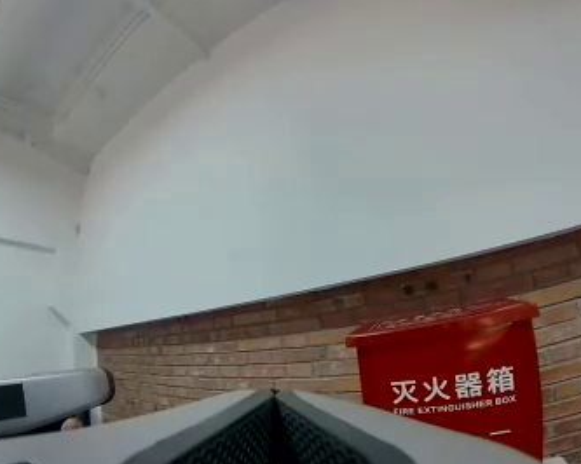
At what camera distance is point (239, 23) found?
149.7 cm

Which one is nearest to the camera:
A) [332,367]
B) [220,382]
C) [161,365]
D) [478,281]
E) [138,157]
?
[478,281]

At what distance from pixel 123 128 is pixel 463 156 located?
251.5cm

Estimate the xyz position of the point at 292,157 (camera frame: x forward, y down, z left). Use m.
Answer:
(1.029, -0.293, -0.008)

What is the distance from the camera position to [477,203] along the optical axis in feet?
2.212

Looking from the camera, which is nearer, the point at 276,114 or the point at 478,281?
the point at 478,281

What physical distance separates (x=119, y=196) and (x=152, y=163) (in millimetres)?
436

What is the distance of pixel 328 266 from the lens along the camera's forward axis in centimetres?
84.3

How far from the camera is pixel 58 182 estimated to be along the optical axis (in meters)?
2.011

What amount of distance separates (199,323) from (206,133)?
1009mm

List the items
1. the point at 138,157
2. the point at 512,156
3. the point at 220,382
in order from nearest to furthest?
1. the point at 512,156
2. the point at 220,382
3. the point at 138,157

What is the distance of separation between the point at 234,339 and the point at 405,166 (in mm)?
982

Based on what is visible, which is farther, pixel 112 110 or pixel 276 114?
pixel 112 110

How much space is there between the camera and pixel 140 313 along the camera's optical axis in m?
1.285

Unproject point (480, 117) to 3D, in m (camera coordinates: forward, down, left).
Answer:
(0.720, -0.373, -0.600)

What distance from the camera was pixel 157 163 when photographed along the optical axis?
1.546m

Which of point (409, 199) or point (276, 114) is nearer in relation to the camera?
point (409, 199)

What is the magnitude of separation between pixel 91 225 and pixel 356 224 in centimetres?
218.6

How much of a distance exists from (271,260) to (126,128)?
2021 mm

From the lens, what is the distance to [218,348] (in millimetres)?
1146

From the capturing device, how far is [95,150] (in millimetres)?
2199

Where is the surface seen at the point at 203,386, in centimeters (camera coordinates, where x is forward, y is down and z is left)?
(113.2, 76.1, 43.1)

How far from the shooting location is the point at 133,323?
130.6 centimetres
